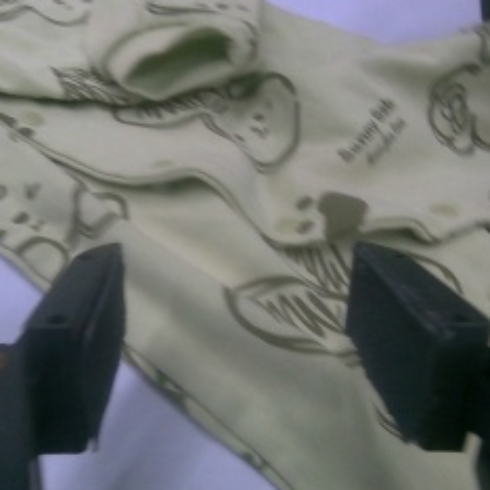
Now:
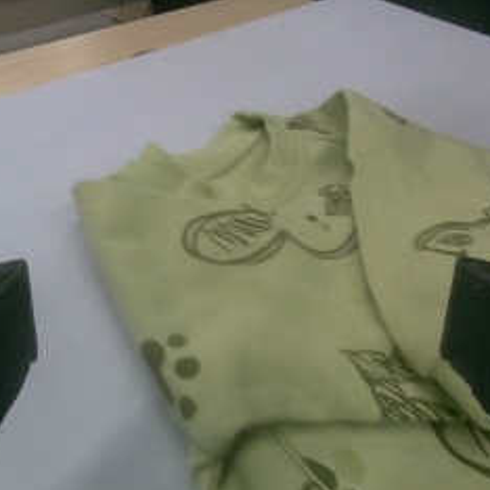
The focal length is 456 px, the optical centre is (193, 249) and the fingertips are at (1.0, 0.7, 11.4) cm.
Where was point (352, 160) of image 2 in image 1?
out of view
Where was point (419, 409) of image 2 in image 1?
[95, 92]
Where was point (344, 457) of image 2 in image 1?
[29, 115]
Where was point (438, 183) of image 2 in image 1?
out of view
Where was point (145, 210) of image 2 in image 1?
out of view
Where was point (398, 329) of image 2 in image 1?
[92, 51]
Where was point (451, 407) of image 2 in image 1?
[126, 97]
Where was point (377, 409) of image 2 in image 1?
[61, 89]
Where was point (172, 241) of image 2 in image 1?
out of view
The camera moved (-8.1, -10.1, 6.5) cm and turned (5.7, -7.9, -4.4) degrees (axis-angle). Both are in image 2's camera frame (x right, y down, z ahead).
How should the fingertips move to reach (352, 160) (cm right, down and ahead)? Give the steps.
Match in image 1: out of view, so can't triangulate
Estimated depth ~ 22.2 cm
Right of the camera = (x - centre x) * depth / focal length = (352 - 193) * 22.2 / 456 = 7.7 cm
Down from the camera = (y - centre y) * depth / focal length = (160 - 249) * 22.2 / 456 = -4.3 cm
From the fingertips = (right, down, depth) - fingertips = (7.7, -4.3, 22.2) - (1.0, 0.7, 11.4) = (6.7, -5.0, 10.8) cm
Is that point where the fingertips would close? no
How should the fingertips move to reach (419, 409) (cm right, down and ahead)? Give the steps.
Match in image 1: (95, 92)
Lens distortion: small
Without the rotation = (95, 92) rotated by (-5.7, 7.9, 4.4) degrees = (171, 139)
Shift in y = 139 - 409 = -270 px
Pixels from centre = 139 - 249 = -110 px
Depth = (focal length * move down - pixels from centre * move ahead) / shift = (456 * (-10.1) - (-110) * 6.5) / (-270) = (-4605.6 - (-715)) / (-270) = -3890.6 / (-270) = 14.4 cm
Right of the camera = (x - centre x) * depth / focal length = (419 - 193) * 14.4 / 456 = 7.1 cm
Down from the camera = (y - centre y) * depth / focal length = (409 - 249) * 14.4 / 456 = 5.1 cm
From the fingertips = (right, down, depth) - fingertips = (7.1, 5.1, 14.4) - (1.0, 0.7, 11.4) = (6.1, 4.4, 3.0) cm
Is that point where the fingertips would close? no
